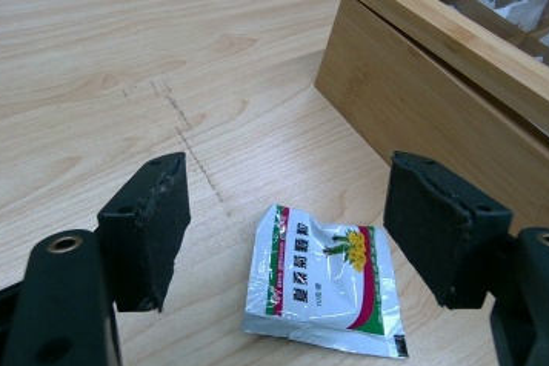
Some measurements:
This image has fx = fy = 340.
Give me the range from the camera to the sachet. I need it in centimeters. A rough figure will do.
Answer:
Roughly 16 centimetres.
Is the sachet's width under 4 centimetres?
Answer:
No.
